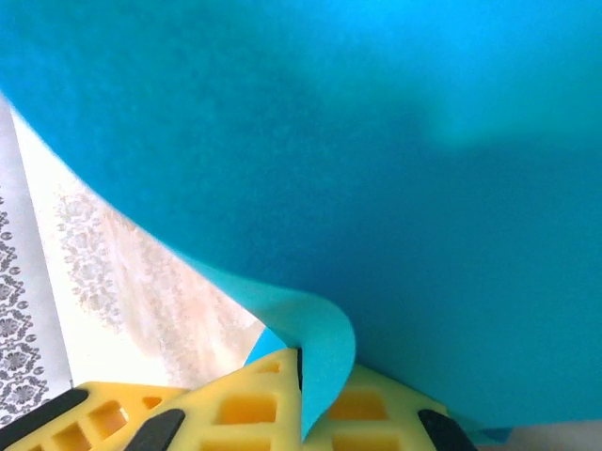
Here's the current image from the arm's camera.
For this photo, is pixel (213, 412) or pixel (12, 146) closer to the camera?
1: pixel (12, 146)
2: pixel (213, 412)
2
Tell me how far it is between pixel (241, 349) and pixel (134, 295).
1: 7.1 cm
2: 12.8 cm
2
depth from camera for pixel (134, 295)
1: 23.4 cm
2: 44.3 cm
1
